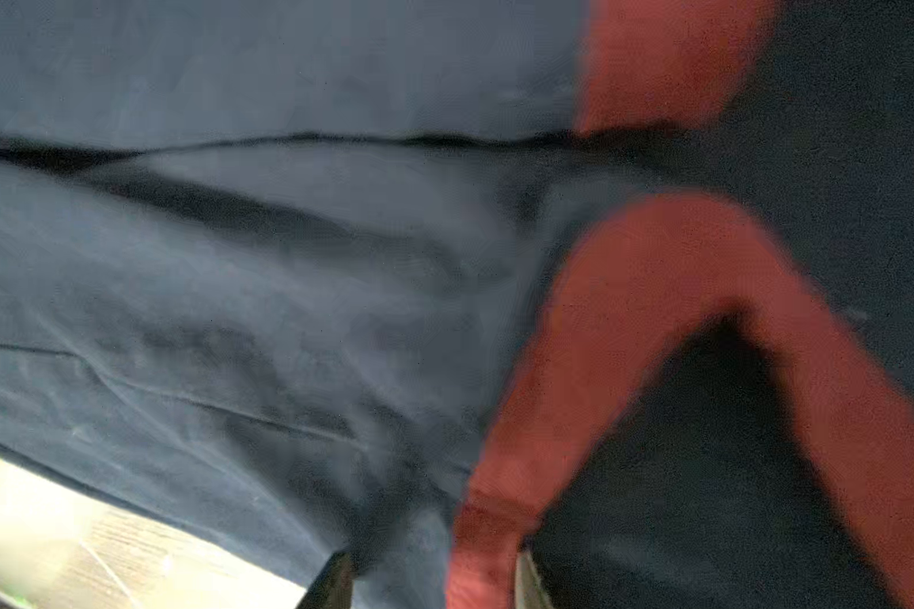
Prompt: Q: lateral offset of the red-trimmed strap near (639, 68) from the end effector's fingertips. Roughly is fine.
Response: Best guess: 0.03m to the right.

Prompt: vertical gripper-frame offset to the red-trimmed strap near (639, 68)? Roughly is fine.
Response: A correction of 0.10m up.

